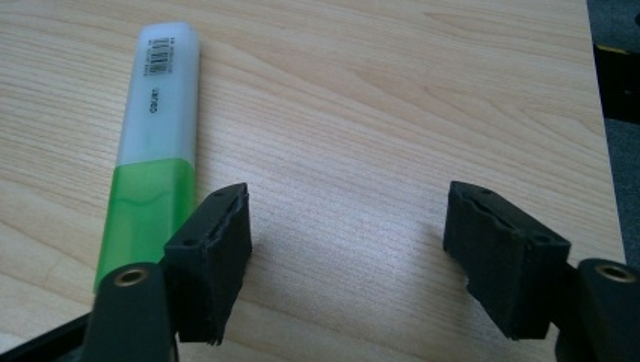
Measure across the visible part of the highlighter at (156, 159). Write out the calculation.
True size ≈ 2.5 cm
Endpoints: (118, 153), (194, 166)
Size in the image = √((194 − 118)² + (166 − 153)²) = 77 px
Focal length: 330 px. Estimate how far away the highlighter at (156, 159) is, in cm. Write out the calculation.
Distance from the camera = focal length × true size ÷ size in the image = 330 × 2.5 ÷ 77 = 10.7 cm
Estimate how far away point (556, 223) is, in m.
0.110
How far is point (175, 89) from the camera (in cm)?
12.2
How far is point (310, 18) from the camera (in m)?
0.169
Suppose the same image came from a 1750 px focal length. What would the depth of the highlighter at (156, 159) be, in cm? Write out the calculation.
Distance from the camera = focal length × true size ÷ size in the image = 1750 × 2.5 ÷ 77 = 56.8 cm
